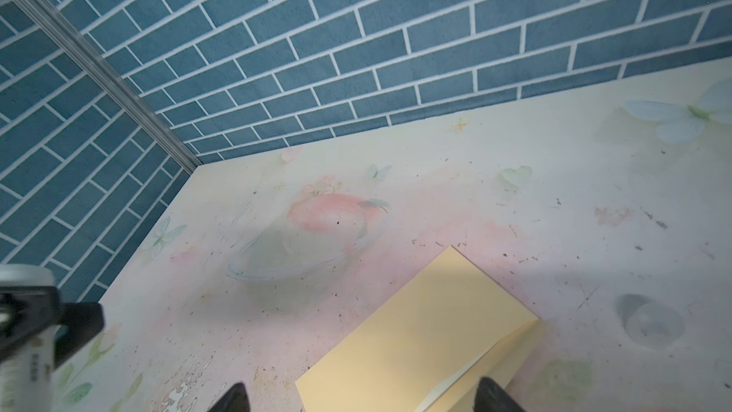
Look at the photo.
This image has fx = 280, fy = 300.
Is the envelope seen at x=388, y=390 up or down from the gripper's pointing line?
down
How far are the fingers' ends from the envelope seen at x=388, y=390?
0.186 meters
